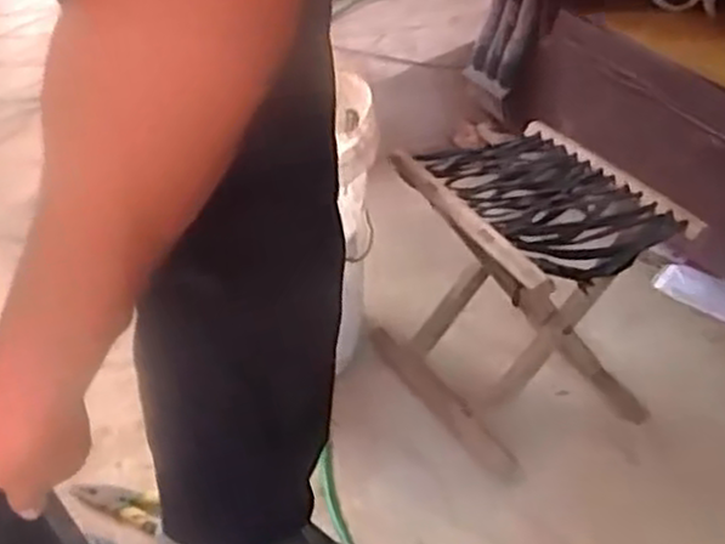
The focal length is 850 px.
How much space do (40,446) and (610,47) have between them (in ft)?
4.03

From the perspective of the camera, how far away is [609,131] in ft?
4.64

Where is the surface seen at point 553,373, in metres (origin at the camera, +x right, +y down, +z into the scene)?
(0.266, 0.144, 1.175)

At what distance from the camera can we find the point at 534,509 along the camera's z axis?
98.4cm

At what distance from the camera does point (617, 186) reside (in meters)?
1.05

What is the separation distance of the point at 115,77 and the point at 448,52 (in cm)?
148.0

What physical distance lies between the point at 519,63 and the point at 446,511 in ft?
2.83

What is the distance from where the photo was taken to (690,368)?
1.29 m

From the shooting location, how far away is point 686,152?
51.07 inches

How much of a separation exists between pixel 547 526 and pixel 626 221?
1.226ft

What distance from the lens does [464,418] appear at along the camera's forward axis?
1.08 m

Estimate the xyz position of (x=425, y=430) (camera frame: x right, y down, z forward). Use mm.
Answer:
(82, 206, 1078)

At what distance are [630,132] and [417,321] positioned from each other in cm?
45.5

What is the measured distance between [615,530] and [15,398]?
0.75m

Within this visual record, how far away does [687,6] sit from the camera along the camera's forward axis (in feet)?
5.17

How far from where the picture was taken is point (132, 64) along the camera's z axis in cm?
35.7

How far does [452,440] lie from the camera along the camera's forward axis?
1.06 metres

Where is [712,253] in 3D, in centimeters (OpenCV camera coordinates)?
(51.4, -2.4, 125.8)
